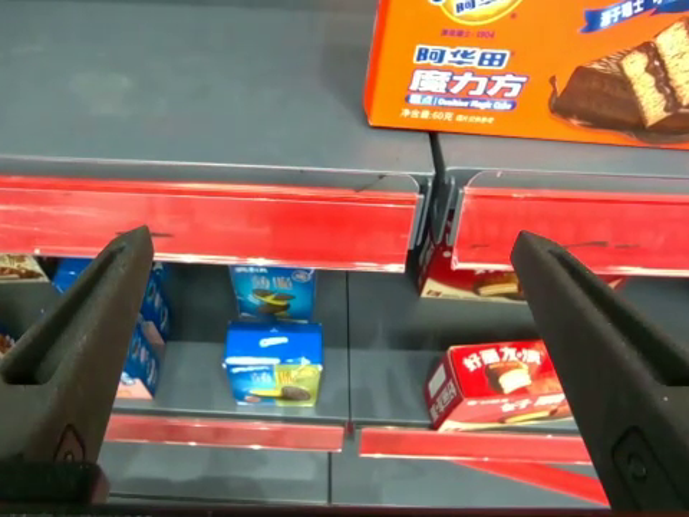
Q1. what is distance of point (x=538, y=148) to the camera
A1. 8.9 inches

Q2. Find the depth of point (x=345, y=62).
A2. 10.1 inches

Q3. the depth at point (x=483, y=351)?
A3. 19.9 inches

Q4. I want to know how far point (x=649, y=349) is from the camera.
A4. 3.5 inches

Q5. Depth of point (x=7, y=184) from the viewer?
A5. 7.9 inches

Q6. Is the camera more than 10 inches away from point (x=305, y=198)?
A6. no

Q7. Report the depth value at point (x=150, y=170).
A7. 8.1 inches

